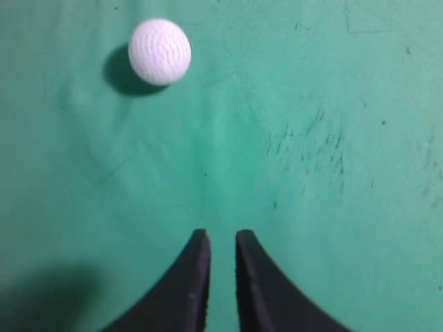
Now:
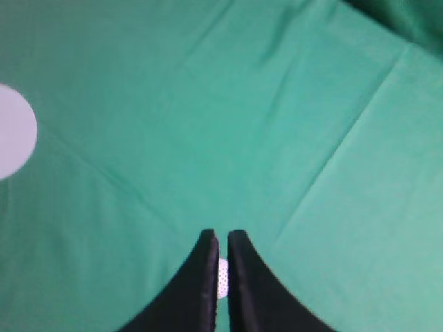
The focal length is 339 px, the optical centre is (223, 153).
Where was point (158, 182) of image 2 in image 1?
out of view
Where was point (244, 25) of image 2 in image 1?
out of view
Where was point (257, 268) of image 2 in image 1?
on the gripper
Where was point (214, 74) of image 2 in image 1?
out of view
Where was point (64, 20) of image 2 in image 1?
out of view
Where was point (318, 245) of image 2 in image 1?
out of view
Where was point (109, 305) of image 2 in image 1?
out of view
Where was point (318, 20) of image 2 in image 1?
out of view
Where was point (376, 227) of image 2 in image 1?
out of view
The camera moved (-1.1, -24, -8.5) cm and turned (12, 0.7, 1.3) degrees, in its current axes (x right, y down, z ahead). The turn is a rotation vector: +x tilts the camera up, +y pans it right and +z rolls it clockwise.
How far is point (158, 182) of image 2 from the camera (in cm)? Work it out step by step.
In image 1: out of view, so can't triangulate
Depth ≈ 39.4 cm
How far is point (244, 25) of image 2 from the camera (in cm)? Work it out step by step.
In image 1: out of view, so can't triangulate
Depth ≈ 43.6 cm
